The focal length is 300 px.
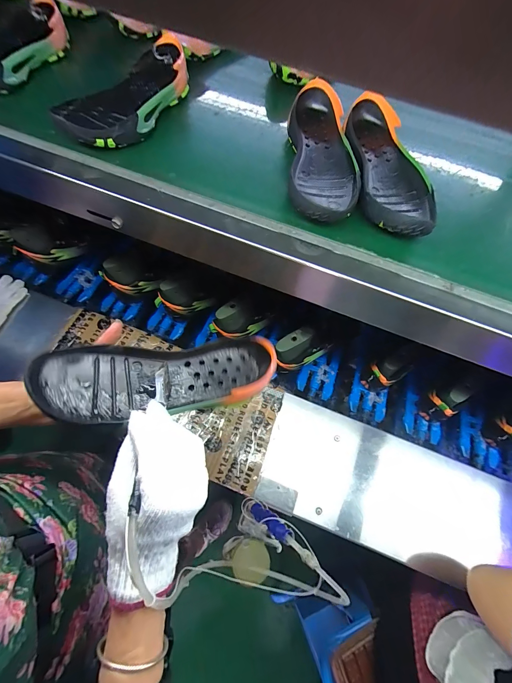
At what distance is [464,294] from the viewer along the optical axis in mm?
395

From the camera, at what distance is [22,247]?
2.507 ft

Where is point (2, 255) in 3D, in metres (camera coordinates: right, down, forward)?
(-0.712, -0.241, 0.834)

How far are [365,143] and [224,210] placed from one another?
26.8 centimetres

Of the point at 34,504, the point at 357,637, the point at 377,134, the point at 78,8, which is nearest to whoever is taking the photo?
the point at 34,504

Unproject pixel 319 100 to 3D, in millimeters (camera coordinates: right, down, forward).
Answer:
(106, -405, 498)

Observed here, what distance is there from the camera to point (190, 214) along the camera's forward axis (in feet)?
1.355

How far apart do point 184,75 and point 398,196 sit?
0.436 m

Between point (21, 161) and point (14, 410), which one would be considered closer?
point (14, 410)

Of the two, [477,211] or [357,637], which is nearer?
[477,211]

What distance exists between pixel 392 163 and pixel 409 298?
24.9 centimetres

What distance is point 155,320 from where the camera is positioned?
79.5 cm

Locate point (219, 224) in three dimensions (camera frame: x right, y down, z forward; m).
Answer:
(-0.050, -0.160, 0.407)

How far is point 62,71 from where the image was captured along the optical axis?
0.562m

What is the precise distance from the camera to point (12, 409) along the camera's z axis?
0.357m

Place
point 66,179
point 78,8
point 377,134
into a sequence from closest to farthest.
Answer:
point 66,179 → point 377,134 → point 78,8

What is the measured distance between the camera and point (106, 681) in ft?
0.788

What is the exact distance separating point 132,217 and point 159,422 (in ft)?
1.050

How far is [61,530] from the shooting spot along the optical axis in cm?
35.6

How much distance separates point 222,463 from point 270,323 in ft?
1.171

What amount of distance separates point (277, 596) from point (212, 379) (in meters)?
1.087

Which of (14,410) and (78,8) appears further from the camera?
(78,8)

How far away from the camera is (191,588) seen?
44.33 inches
